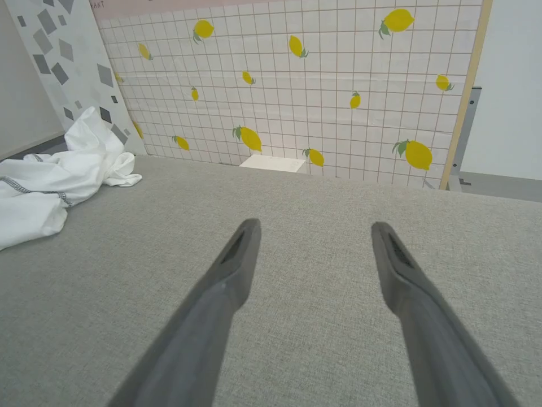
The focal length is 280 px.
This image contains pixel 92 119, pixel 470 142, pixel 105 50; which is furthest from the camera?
pixel 105 50

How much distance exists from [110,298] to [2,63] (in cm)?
196.9

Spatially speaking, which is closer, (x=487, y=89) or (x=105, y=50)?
(x=487, y=89)

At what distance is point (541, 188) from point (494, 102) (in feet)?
1.166

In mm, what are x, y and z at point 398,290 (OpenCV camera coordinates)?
(38, 26, 78)

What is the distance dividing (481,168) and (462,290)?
0.901m

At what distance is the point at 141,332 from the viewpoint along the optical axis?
0.239 metres

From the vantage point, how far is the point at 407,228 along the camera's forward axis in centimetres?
29.7

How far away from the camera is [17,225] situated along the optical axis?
34.8cm

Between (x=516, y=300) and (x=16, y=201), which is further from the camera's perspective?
(x=16, y=201)

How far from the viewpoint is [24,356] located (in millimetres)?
240

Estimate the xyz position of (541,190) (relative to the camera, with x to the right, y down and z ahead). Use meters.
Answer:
(0.922, -0.043, 0.830)

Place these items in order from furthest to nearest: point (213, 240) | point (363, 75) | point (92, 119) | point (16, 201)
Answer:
1. point (363, 75)
2. point (92, 119)
3. point (16, 201)
4. point (213, 240)

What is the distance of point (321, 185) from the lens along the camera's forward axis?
40.0 cm

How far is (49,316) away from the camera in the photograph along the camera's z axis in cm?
26.8

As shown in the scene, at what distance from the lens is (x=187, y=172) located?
489 mm

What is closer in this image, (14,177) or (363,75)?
(14,177)

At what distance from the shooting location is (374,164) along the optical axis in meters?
0.872

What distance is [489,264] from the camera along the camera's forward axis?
240 mm

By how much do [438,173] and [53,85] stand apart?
65.83 inches

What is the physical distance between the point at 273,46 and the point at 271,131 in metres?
0.268

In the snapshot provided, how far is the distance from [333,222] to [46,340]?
0.285 meters

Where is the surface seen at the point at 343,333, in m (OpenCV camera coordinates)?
(0.055, 0.099, 0.207)
